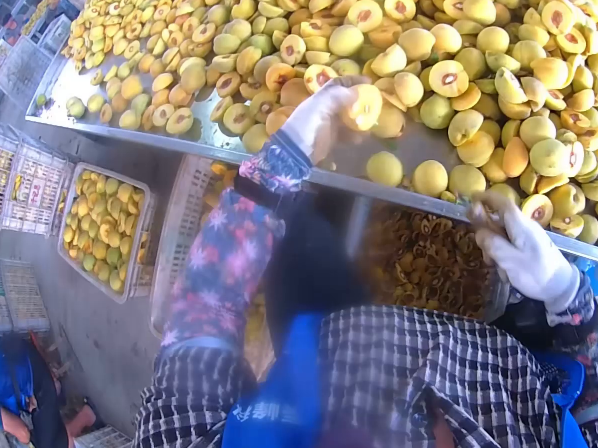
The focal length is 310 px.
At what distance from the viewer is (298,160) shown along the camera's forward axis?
1.100ft

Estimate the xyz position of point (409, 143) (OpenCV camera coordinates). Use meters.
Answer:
(0.180, -0.134, 0.474)

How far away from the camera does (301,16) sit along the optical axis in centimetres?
56.4

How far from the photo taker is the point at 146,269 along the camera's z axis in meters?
0.927

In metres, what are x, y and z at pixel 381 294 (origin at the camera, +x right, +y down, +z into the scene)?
(0.181, 0.159, 0.659)

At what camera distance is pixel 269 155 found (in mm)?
327

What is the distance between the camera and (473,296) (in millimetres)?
604

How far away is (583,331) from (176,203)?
0.903 meters

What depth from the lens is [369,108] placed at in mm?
350

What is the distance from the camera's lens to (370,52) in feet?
1.597

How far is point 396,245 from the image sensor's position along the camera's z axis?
0.691 m

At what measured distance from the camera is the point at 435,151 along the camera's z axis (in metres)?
0.460

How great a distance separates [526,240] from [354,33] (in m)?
0.439

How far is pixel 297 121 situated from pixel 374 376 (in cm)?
26.3

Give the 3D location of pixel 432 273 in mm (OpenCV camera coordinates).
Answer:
(299, 114, 641)
